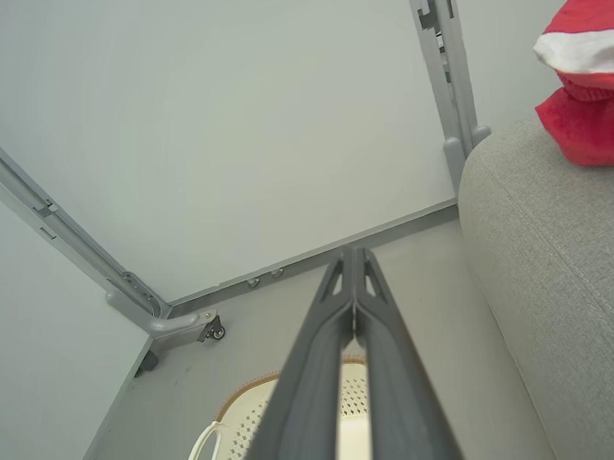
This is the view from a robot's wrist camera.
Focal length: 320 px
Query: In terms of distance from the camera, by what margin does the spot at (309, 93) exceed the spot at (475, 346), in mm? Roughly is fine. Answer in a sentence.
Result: Depth difference is 125 millimetres.
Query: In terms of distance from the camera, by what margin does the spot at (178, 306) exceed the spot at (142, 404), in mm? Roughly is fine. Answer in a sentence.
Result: Depth difference is 205 millimetres.
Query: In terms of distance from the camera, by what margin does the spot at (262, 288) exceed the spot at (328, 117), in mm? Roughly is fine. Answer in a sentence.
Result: Depth difference is 316 millimetres.
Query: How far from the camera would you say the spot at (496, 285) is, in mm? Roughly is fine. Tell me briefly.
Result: Around 347 millimetres.
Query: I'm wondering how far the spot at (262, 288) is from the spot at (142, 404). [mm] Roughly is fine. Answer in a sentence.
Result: The distance is about 427 millimetres.
